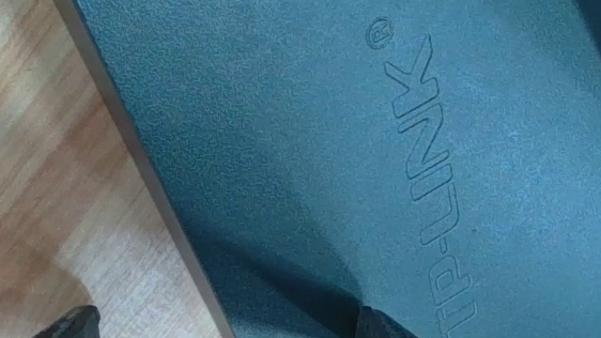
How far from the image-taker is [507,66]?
0.140 meters

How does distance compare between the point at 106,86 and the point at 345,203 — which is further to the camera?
the point at 345,203

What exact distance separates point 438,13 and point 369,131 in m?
0.023

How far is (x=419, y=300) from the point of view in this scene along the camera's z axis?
0.156 metres

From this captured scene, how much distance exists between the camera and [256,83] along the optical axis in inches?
4.51

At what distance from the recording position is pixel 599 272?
0.185 metres

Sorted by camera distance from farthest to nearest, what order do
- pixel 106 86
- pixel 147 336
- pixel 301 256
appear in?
pixel 147 336
pixel 301 256
pixel 106 86

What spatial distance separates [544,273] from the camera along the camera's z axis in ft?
0.571

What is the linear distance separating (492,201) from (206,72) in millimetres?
75

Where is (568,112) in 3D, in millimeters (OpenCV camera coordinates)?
(56, -11, 154)

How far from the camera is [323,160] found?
128mm

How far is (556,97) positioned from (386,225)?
44 mm

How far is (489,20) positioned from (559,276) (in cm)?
7.6

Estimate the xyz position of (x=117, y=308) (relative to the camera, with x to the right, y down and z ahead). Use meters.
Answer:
(-0.041, 0.031, 0.148)

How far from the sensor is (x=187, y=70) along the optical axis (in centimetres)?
10.8

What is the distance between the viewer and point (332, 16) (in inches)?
4.60

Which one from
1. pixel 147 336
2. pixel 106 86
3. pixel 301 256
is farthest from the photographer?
pixel 147 336

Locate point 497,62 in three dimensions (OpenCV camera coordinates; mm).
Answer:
(37, -20, 139)

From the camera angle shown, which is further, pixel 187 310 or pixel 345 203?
pixel 187 310

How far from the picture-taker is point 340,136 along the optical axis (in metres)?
0.127

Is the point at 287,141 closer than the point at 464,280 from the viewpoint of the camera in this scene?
Yes

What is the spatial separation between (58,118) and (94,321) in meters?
0.042

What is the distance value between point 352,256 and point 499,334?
0.058 m
